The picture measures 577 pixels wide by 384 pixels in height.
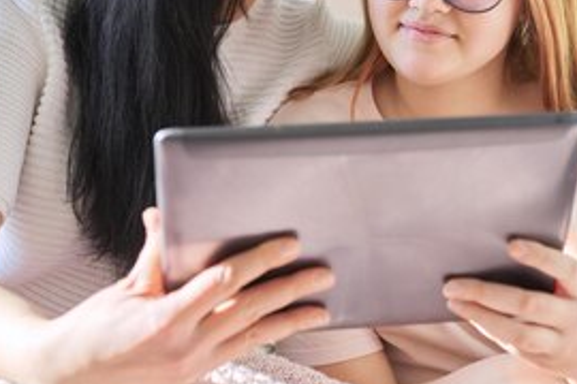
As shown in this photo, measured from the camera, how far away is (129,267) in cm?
142

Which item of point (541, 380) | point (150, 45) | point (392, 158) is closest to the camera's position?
point (392, 158)

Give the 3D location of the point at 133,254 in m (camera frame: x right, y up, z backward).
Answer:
(-0.15, -0.06, -1.41)

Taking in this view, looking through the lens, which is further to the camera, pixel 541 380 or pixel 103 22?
pixel 103 22

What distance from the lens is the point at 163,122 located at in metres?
1.37

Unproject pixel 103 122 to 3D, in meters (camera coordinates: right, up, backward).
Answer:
(-0.18, 0.07, -1.36)

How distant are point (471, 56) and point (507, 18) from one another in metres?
0.05

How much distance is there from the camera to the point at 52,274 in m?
1.45

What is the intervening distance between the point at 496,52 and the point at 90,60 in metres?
0.40

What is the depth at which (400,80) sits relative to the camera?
147cm

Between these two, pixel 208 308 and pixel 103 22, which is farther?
pixel 103 22

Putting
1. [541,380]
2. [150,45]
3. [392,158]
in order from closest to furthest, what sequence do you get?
[392,158]
[541,380]
[150,45]

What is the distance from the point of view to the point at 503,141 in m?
0.86

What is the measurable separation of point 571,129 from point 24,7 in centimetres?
67

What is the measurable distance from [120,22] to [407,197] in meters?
0.58

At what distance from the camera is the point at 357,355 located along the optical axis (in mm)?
1300

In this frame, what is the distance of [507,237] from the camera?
93 cm

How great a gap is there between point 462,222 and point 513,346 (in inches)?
6.3

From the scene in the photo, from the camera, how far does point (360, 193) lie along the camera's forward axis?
870 mm

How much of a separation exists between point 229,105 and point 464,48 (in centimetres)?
30

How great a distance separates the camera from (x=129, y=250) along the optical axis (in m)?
1.40

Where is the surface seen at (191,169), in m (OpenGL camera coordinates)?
(-0.06, 0.01, -0.83)
